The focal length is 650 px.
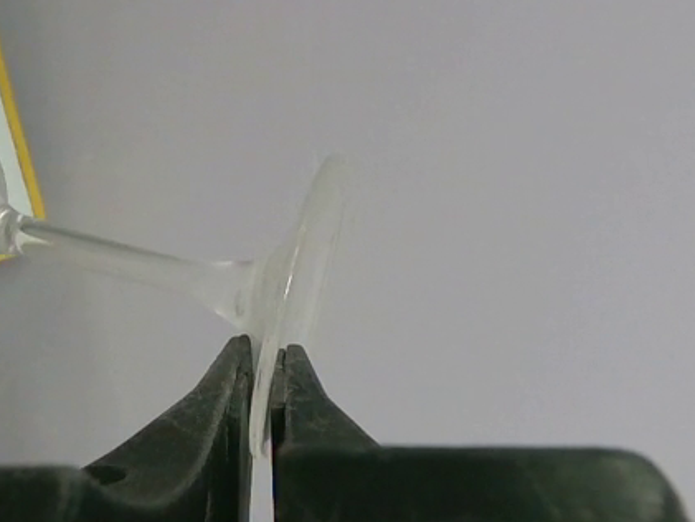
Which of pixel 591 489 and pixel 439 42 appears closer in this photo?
pixel 591 489

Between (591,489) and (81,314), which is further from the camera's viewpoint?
(81,314)

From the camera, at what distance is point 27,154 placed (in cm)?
33.7

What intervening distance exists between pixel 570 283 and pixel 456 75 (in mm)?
107

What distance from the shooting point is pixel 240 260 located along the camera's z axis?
1.141ft

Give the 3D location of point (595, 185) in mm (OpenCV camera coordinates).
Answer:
(107, -33, 292)

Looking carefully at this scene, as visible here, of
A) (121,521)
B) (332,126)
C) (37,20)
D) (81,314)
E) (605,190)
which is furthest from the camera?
(81,314)

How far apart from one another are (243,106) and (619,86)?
0.570 feet

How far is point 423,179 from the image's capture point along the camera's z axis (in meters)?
0.312

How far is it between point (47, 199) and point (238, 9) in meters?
0.160

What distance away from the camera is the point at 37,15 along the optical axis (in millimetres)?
348

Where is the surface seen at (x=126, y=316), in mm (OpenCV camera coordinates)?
(-131, 33, 373)

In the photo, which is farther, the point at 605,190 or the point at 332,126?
the point at 332,126

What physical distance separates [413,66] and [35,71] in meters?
0.214

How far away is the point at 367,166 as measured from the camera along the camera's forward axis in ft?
1.044

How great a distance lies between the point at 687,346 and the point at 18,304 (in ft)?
1.212

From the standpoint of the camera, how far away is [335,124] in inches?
12.54

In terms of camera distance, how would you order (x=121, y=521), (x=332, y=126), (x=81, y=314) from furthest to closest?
1. (x=81, y=314)
2. (x=332, y=126)
3. (x=121, y=521)

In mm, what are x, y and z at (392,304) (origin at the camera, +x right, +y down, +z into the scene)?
(22, 22, 328)

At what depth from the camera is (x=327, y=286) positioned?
33.5cm

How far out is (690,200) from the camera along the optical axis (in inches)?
11.21

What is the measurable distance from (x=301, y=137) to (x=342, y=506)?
0.986 feet

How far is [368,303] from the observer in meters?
0.331
